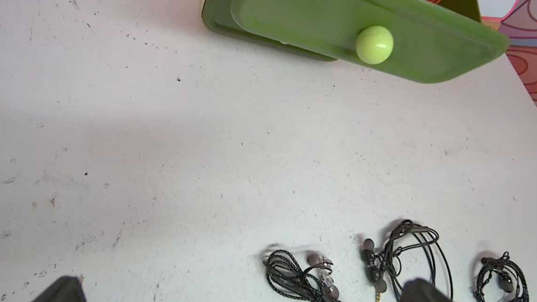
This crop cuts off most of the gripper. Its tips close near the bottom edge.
1. How far away along the pointing direction is the round knob at pixel (375, 38) from the gripper fingertips? (in centimetres) A rough figure will do. Tell me briefly.
14 centimetres from the fingertips.
2. The round knob at pixel (375, 38) on the left side of the tool?
No.
3. Hand frame: the round knob at pixel (375, 38)'s up/down offset from the tool axis? (in centimetres) A rough figure will do. Answer in a sentence.
Go 4 centimetres up.
